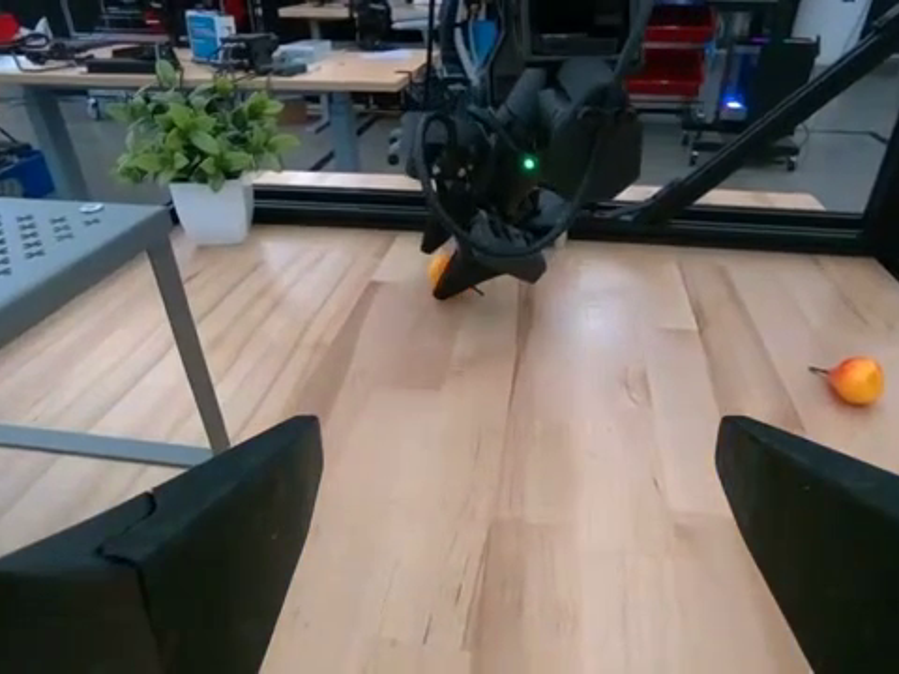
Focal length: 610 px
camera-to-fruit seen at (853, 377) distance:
38.8 centimeters.
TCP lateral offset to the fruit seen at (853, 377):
Right 23.6 centimeters.
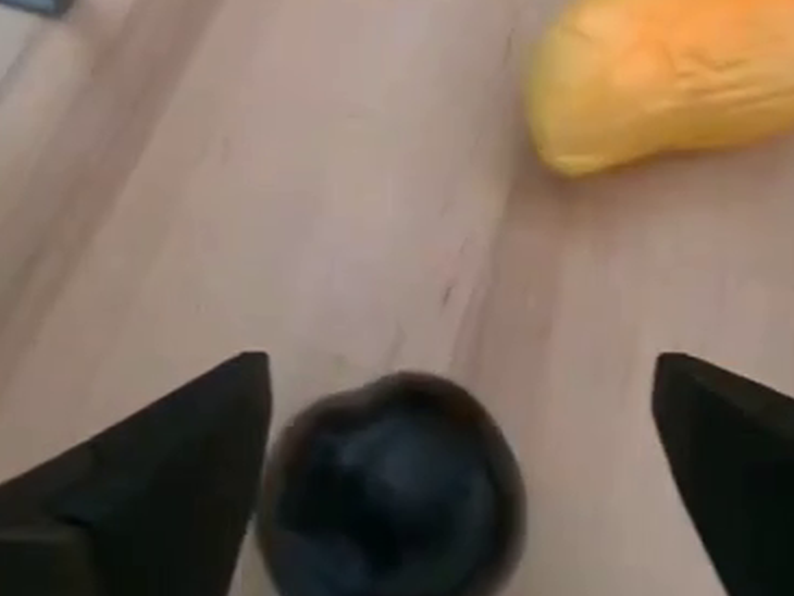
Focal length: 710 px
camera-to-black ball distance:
13.3 centimeters.
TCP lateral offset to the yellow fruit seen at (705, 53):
Right 7.0 centimeters.
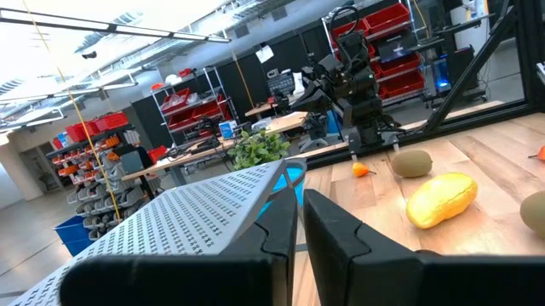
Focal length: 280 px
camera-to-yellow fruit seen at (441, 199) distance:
37.8 centimeters.
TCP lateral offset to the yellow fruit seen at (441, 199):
Right 21.9 centimeters.
